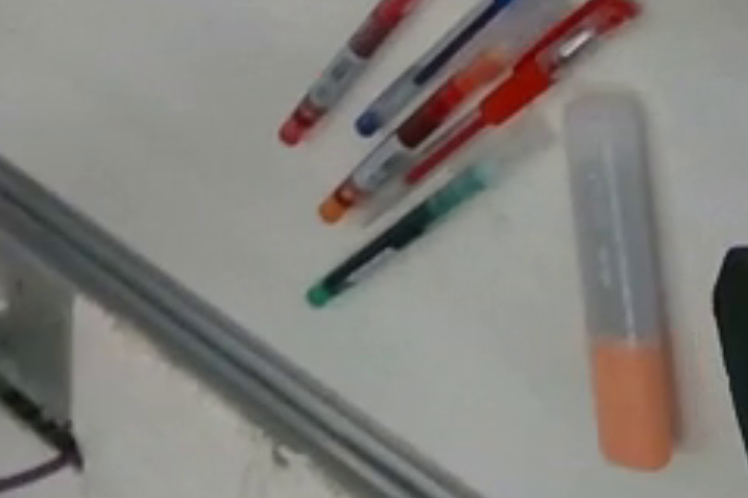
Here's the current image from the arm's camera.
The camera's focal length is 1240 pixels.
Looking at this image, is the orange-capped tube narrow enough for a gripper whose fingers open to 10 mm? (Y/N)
N
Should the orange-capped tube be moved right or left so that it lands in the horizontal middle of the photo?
left
